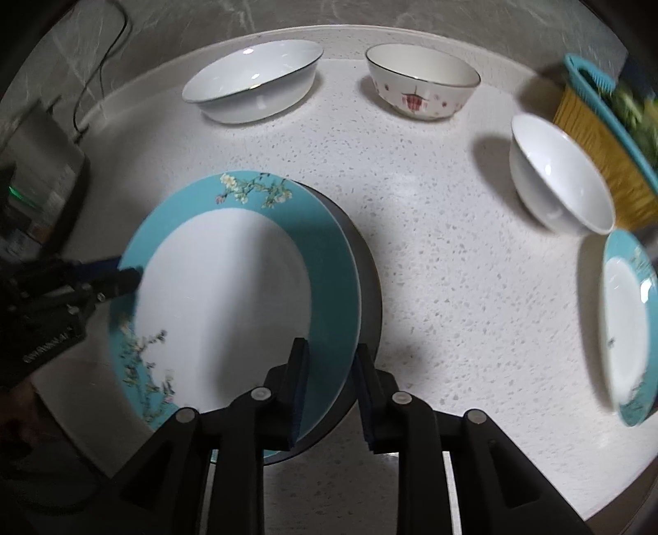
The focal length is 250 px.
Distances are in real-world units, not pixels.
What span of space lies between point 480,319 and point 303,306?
0.116 m

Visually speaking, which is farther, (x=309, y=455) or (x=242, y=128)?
(x=242, y=128)

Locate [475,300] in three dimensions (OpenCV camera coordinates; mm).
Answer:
(97, 14, 149)

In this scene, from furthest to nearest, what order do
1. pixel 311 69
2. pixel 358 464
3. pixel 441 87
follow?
pixel 311 69, pixel 441 87, pixel 358 464

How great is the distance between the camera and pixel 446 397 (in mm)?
130

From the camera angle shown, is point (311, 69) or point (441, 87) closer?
point (441, 87)

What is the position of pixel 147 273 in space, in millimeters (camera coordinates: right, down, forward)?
(-147, -5, 164)

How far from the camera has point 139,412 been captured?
124 millimetres

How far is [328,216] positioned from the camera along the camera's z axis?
15.2 centimetres

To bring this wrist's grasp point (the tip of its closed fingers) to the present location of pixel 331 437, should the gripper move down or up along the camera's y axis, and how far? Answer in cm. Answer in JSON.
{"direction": "down", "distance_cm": 5.6}

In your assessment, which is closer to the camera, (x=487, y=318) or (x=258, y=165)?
(x=487, y=318)

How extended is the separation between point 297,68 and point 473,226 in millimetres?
309

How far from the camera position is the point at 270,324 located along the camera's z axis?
0.148 metres

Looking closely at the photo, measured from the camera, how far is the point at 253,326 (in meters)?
0.150

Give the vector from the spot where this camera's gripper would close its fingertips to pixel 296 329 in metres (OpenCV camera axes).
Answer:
(-0.021, -0.008, 0.015)

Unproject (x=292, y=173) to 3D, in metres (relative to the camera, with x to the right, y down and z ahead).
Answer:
(-0.031, -0.087, 0.193)

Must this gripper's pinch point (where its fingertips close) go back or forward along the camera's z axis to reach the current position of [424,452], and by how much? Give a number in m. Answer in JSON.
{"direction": "back", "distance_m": 0.077}

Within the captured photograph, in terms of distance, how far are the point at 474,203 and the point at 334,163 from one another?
0.393ft

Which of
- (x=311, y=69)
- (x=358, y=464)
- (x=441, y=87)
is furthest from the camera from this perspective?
(x=311, y=69)

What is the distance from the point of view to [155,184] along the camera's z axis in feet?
0.686

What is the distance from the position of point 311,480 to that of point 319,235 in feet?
0.508

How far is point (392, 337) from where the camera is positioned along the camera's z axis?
146mm

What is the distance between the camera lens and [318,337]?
138 millimetres

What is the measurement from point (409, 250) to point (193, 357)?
0.164 meters

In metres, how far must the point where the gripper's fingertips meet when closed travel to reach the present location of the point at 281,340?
0.033

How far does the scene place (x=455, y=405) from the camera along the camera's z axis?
0.128 metres

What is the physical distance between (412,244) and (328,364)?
0.097 m
